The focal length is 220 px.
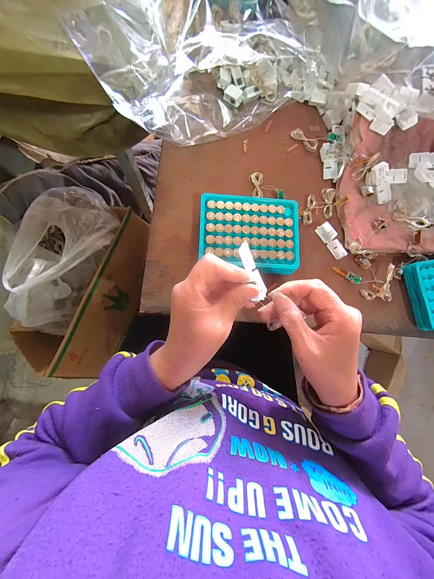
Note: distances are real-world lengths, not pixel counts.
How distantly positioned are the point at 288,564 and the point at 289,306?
0.17 meters

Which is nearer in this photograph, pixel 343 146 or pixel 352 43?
pixel 352 43

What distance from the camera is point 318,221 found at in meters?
0.34

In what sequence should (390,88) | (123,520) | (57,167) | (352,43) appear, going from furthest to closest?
(57,167), (390,88), (352,43), (123,520)

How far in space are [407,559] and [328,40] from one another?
0.57 m

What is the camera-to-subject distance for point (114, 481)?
167mm

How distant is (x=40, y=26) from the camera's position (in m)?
0.30

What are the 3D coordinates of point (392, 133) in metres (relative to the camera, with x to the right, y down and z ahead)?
(0.255, -0.227, 0.326)

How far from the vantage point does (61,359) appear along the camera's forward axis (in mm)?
487

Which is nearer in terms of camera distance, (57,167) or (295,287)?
(295,287)

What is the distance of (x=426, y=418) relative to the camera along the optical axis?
1.12 m

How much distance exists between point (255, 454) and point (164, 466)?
8.1 cm

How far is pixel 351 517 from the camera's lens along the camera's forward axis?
0.569 ft

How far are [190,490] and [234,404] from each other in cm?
9.6

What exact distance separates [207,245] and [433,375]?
4.712 ft

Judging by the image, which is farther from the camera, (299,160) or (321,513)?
(299,160)

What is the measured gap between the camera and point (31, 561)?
4.70 inches

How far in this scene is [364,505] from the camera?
197mm

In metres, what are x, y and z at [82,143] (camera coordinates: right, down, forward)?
(-0.258, -0.281, 0.431)

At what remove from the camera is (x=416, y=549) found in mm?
171

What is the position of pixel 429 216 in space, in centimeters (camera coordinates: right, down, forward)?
(32.7, -11.2, 34.5)

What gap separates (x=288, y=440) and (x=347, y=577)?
4.04 inches

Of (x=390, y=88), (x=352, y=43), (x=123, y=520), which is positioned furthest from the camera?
(x=390, y=88)
